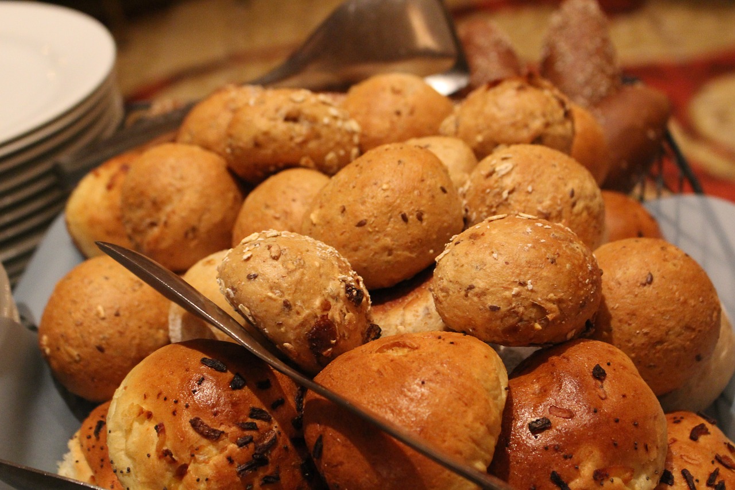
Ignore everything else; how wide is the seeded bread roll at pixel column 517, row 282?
roughly 6.7 centimeters
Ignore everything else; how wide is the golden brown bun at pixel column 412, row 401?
roughly 7.8 centimeters
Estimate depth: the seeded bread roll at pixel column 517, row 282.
roughly 34.2 centimeters
